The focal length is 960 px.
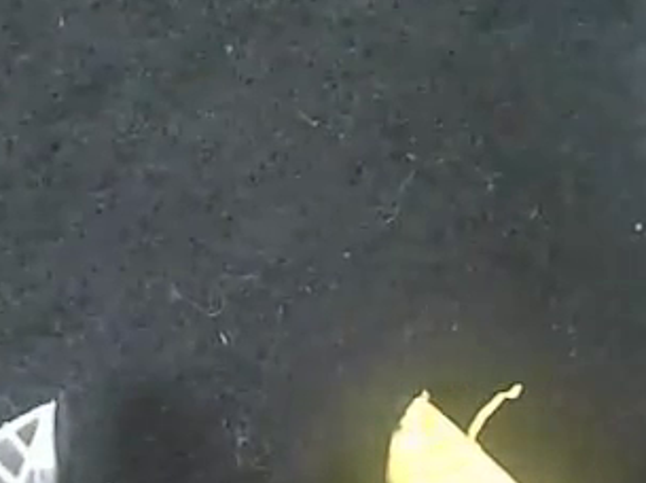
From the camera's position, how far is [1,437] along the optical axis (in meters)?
0.111

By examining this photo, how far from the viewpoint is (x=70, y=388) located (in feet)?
0.442

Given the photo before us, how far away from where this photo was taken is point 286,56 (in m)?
0.140

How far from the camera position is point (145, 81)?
13.6 centimetres

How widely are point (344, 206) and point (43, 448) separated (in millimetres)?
57

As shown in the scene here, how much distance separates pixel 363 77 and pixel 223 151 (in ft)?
0.075

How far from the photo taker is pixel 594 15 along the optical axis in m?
0.151

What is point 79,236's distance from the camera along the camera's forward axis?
134 mm

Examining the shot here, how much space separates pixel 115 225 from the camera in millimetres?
135

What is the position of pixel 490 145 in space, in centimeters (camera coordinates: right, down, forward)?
(2.4, -1.4, 14.8)

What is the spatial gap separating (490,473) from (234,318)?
43 mm

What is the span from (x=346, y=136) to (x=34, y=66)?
0.149 ft

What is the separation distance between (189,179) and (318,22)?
0.029 metres

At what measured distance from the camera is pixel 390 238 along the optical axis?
0.145 m

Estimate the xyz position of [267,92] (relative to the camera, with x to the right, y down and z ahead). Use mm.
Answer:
(-8, -21, 140)

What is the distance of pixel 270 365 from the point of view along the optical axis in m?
0.142

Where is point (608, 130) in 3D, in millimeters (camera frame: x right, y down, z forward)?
(41, -16, 153)

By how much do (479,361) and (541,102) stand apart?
0.128 feet
